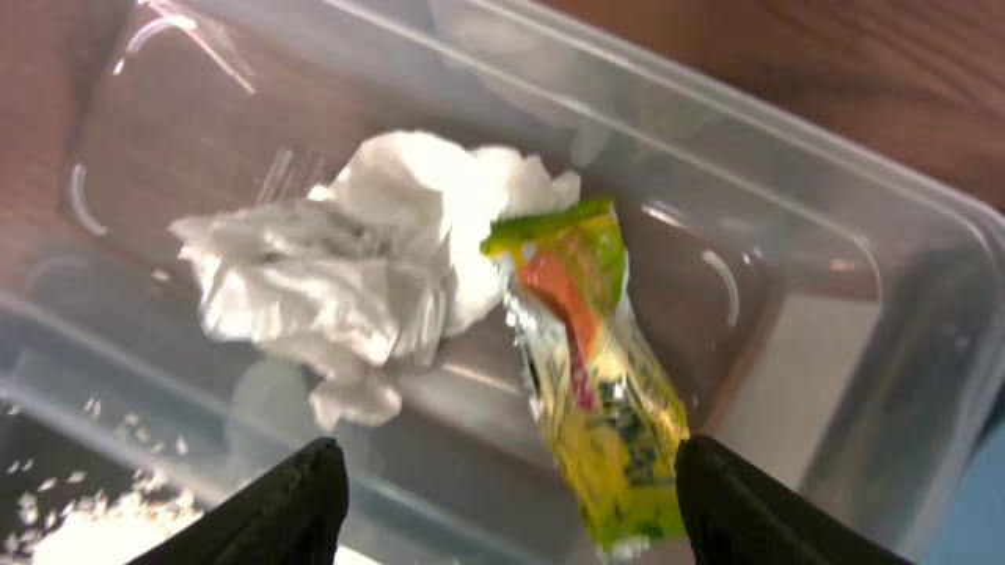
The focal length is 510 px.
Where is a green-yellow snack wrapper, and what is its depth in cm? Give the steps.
Pixel: (608, 408)
Endpoints: (532, 399), (654, 357)
Size in pixels = sqrt((654 - 532)**2 + (399 - 357)**2) = 129 px
Actual size ~ 4.6 cm
Depth = focal length * actual size / size in pixels = 510 * 4.6 / 129 = 18.2 cm
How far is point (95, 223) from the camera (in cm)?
22.2
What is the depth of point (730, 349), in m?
0.204
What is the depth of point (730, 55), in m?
0.204
